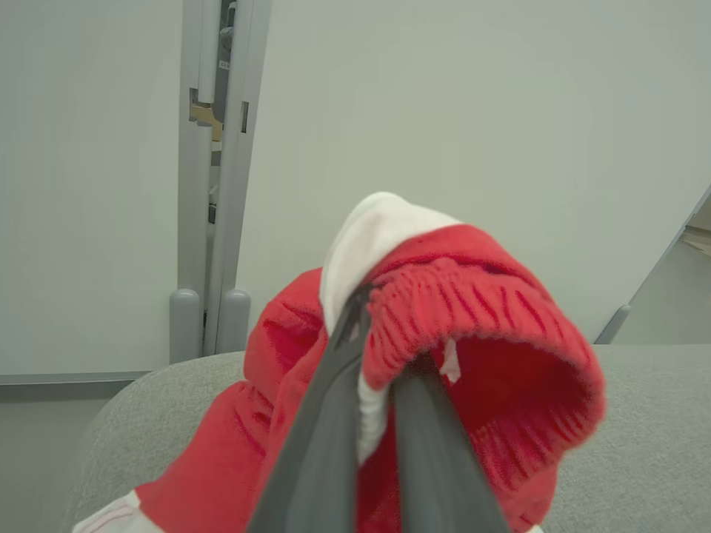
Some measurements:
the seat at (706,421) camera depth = 0.317 m
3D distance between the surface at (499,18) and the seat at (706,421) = 0.496 m
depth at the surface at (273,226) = 0.504 m
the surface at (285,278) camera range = 0.551 m
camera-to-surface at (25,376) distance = 0.509 m
